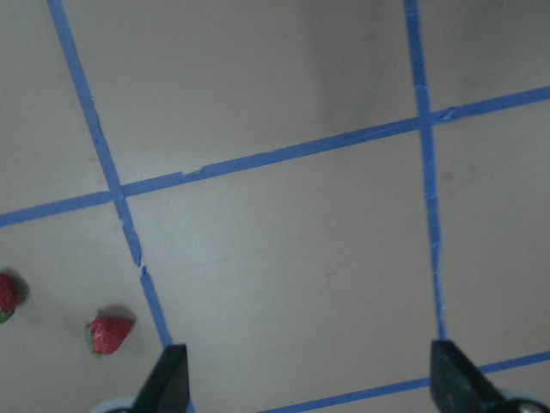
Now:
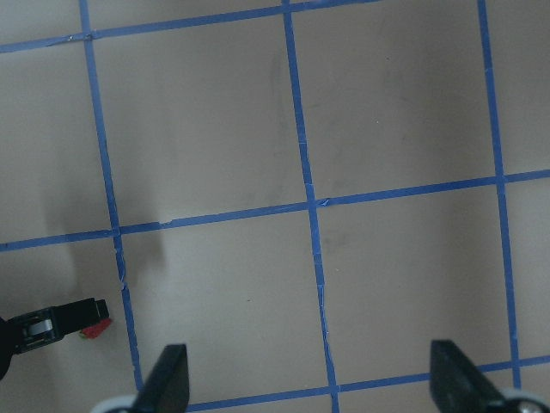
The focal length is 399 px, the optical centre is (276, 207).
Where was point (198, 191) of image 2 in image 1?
[240, 115]
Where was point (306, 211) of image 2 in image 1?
[416, 132]
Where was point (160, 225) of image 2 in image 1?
[184, 177]
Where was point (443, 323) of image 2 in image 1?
out of view
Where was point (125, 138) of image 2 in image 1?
[105, 33]
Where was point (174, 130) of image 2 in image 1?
[187, 10]
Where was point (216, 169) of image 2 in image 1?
[265, 74]
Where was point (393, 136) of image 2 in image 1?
out of view
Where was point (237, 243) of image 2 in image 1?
[308, 194]
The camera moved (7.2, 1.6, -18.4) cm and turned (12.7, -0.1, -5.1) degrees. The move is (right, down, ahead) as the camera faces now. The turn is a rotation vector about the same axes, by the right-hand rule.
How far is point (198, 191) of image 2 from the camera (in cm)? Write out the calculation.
Match in image 1: (240, 115)
Lens distortion: small
Without the rotation = (240, 115) rotated by (-12.7, 0.1, 5.1) degrees = (246, 202)
Shift in x = 246 - 198 = 48 px
Pixels from centre = 246 - 276 = -30 px
Depth = (focal length * move right - pixels from centre * move ahead) / shift = (399 * 7.2 - (-30) * (-18.4)) / 48 = (2872.8 - 552) / 48 = 2320.8 / 48 = 48.4 cm
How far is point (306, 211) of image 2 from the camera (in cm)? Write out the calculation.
Match in image 1: (416, 132)
Lens distortion: small
Without the rotation = (416, 132) rotated by (-12.7, 0.1, 5.1) degrees = (417, 234)
Shift in x = 417 - 306 = 111 px
Pixels from centre = 417 - 276 = 141 px
Depth = (focal length * move right - pixels from centre * move ahead) / shift = (399 * 7.2 - 141 * (-18.4)) / 111 = (2872.8 - (-2594.4)) / 111 = 5467.2 / 111 = 49.3 cm
